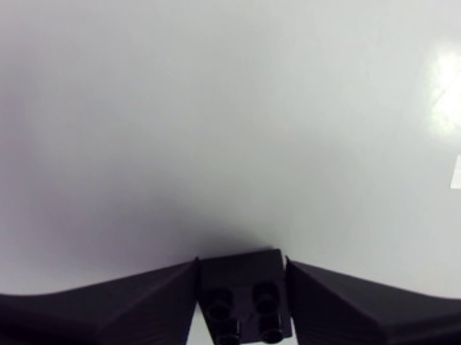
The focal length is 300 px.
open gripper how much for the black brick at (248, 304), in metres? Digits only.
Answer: 0.031
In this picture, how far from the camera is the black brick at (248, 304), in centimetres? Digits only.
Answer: 10.0
